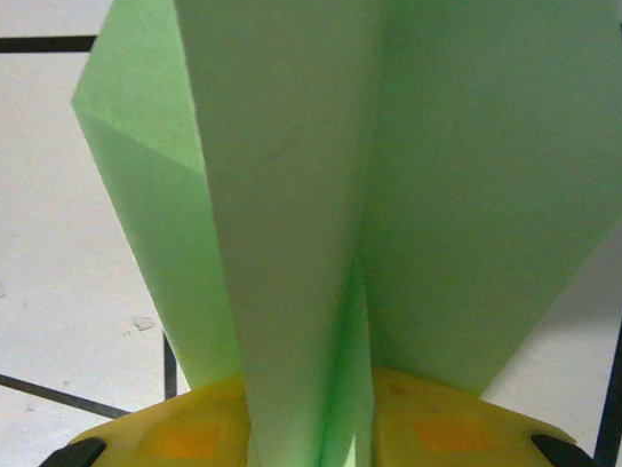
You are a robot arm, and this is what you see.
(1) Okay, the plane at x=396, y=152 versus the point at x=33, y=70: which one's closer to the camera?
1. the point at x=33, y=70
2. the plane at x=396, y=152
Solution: 2.
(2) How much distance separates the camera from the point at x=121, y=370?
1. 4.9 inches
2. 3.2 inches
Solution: 1.
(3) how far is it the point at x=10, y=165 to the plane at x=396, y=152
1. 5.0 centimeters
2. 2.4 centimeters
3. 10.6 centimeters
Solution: 3.
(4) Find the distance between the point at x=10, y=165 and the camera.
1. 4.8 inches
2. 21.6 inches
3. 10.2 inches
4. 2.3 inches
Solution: 1.
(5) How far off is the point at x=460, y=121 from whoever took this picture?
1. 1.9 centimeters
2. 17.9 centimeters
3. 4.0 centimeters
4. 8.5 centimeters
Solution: 4.
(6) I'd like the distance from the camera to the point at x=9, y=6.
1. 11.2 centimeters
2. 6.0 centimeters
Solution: 1.
